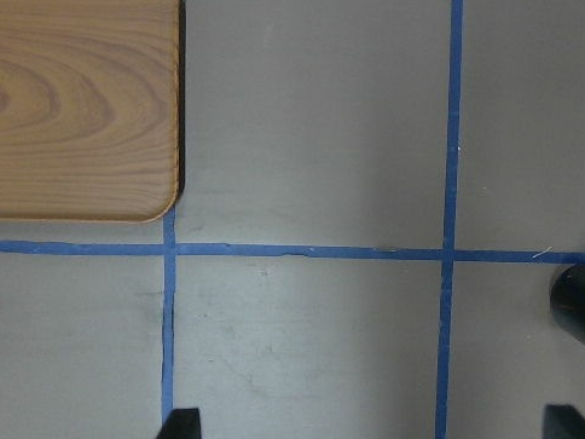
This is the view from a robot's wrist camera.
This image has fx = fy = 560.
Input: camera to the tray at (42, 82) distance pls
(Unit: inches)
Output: 19.1 inches
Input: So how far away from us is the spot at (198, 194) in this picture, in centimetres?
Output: 48.7 centimetres
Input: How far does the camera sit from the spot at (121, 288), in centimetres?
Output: 49.6 centimetres
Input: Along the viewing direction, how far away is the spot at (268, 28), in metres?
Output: 0.474 metres
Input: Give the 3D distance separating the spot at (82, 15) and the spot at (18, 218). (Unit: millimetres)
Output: 181 millimetres
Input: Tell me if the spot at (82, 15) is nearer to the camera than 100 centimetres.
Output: Yes
